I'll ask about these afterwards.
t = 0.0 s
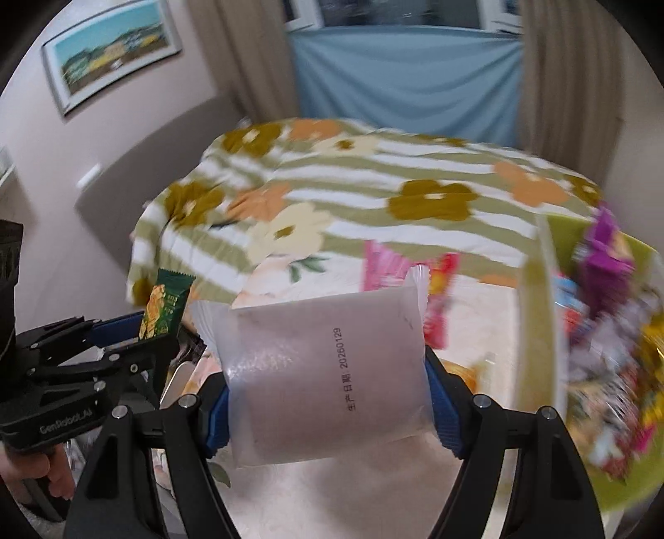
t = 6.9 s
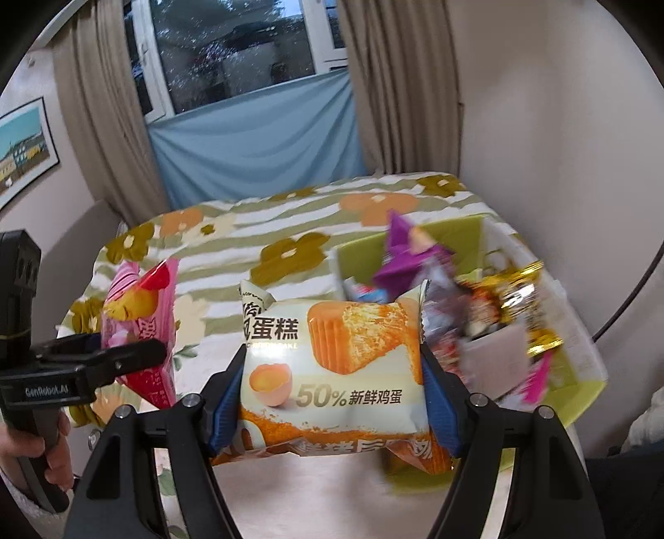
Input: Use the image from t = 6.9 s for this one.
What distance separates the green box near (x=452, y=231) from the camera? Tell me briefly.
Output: Roughly 35.2 centimetres.
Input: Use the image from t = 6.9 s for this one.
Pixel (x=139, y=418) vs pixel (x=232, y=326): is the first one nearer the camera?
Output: Yes.
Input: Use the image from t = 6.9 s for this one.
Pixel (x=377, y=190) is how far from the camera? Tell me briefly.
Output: Depth: 105.6 centimetres.
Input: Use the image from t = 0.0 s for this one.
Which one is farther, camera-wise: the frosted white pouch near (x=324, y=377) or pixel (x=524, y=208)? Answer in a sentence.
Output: It's pixel (x=524, y=208).
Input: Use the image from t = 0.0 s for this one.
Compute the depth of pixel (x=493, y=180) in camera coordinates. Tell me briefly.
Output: Roughly 66.8 centimetres from the viewpoint.
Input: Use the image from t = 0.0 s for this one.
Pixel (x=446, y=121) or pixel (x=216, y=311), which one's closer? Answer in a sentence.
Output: Pixel (x=216, y=311) is closer to the camera.
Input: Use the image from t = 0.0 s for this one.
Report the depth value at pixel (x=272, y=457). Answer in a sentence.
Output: The camera is 8.2 centimetres from pixel (x=272, y=457).
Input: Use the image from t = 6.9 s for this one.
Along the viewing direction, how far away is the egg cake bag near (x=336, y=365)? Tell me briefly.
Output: Looks like 9.3 centimetres.
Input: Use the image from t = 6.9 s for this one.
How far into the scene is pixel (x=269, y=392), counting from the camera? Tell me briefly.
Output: 8.7 centimetres or so.
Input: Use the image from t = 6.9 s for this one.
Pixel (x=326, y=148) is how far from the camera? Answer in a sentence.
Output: The depth is 127.0 centimetres.
